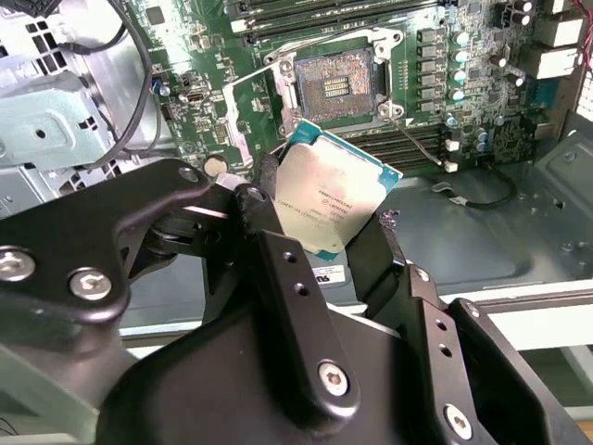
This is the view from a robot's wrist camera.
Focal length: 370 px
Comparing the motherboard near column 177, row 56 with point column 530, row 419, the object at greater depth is the motherboard near column 177, row 56.
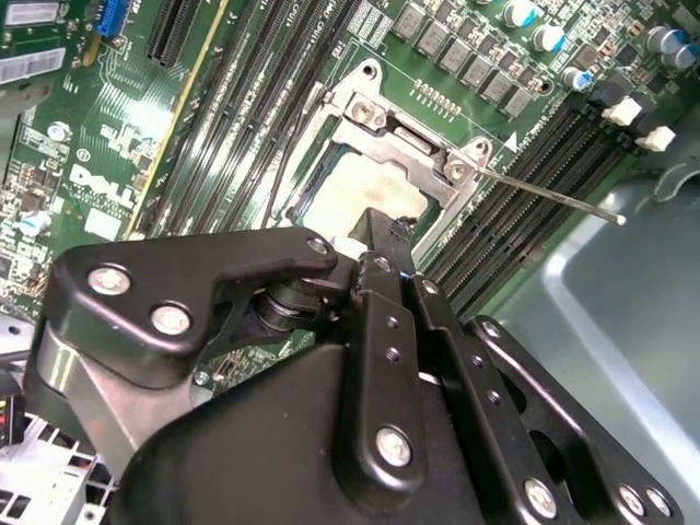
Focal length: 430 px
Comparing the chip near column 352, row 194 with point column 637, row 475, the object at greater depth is the chip near column 352, row 194.
